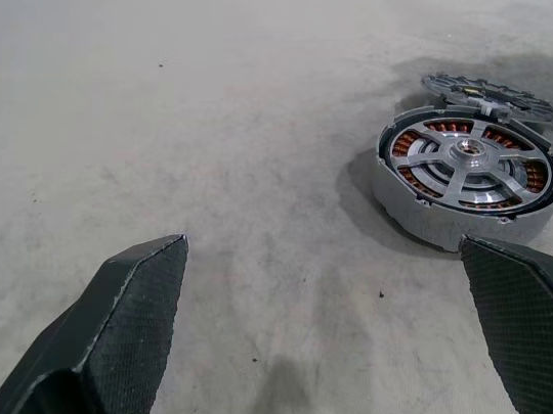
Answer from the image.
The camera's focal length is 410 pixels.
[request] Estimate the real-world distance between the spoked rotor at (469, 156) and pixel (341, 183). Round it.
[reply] Somewhere around 7cm.
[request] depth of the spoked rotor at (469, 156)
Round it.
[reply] The depth is 19cm.
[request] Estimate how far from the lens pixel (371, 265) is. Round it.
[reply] Pixel (371, 265) sits about 19cm away.
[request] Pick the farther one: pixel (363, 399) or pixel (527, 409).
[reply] Pixel (363, 399) is deeper.
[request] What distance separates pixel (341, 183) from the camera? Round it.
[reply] I'd estimate 23cm.
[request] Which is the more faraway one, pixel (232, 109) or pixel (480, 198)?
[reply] It's pixel (232, 109).
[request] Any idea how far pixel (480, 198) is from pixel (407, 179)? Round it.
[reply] 3cm
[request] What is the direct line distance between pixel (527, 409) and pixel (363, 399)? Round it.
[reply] My estimate is 8cm.
